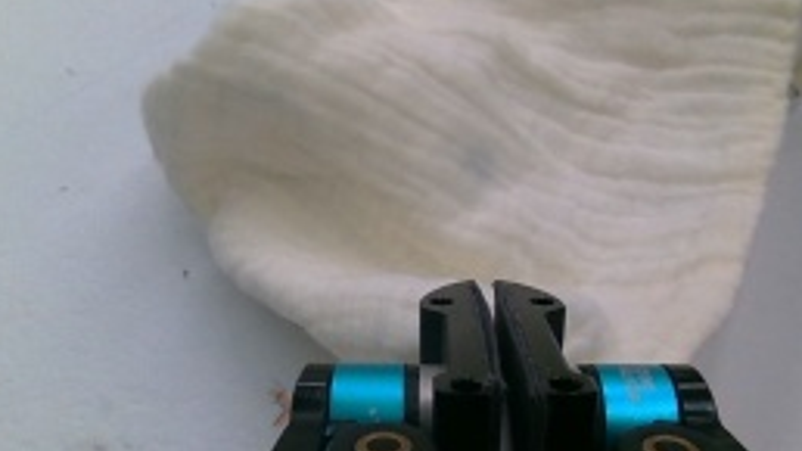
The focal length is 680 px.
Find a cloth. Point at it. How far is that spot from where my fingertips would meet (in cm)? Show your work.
Where the fingertips would meet: at (477, 352), depth ~ 11.4 cm
Cloth: at (492, 135), depth ~ 16.9 cm
Ahead = object depth - fingertip depth = 16.9 - 11.4 = 5.5 cm
Right of the fingertips ~ 0.9 cm
Down from the fingertips ~ -5.1 cm
Total distance = sqrt(ahead**2 + right**2 + down**2) = sqrt(5.5**2 + 0.9**2 + (-5.1)**2) = 7.6 cm
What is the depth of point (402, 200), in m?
0.16
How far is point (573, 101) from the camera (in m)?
0.18
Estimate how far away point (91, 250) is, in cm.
20.2
